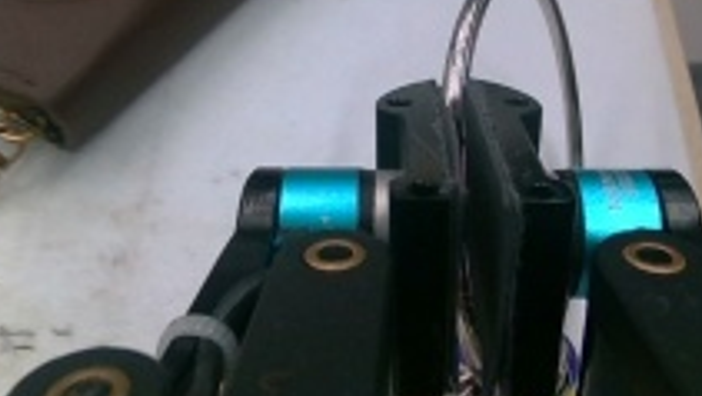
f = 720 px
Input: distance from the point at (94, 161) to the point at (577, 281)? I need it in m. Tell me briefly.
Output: About 0.136 m apart.
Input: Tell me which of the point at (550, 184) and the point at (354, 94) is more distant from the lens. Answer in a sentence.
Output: It's the point at (354, 94).
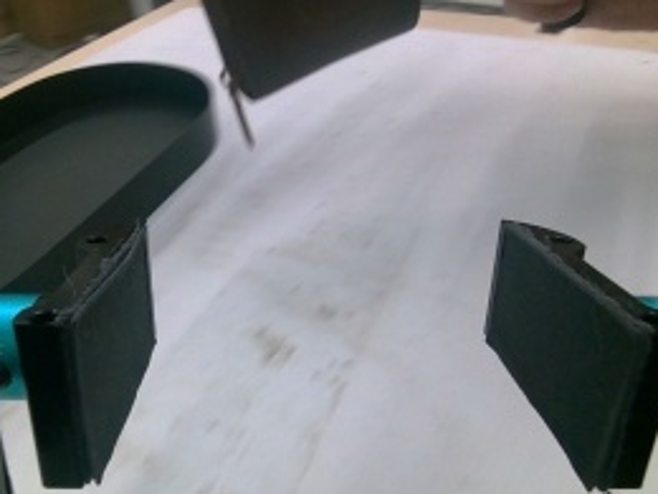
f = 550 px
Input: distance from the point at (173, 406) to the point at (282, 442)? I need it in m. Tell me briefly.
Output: About 0.046 m apart.
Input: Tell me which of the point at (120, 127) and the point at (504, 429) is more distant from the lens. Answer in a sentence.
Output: It's the point at (120, 127).
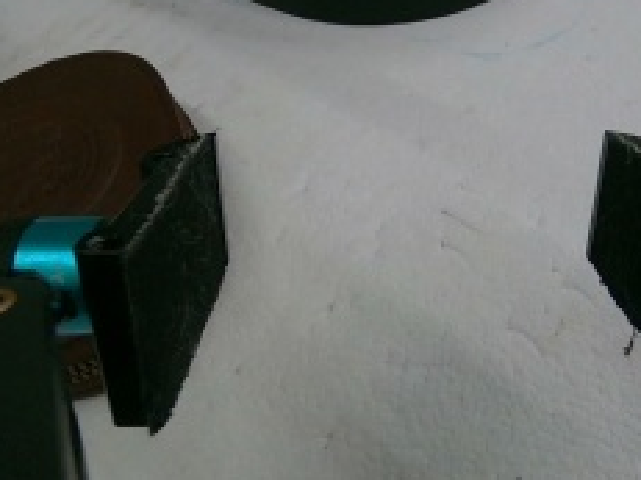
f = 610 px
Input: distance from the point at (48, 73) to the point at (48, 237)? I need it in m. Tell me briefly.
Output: About 0.129 m apart.
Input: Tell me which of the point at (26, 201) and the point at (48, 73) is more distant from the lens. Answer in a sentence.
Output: It's the point at (48, 73).
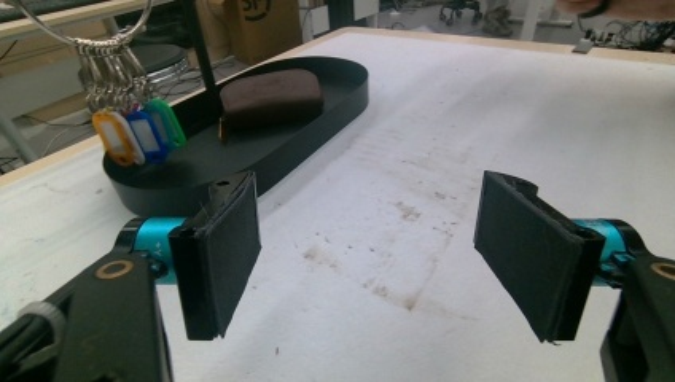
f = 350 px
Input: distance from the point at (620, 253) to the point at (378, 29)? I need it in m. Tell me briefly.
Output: About 0.659 m apart.
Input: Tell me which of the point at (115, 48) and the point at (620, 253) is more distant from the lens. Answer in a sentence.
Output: It's the point at (115, 48).
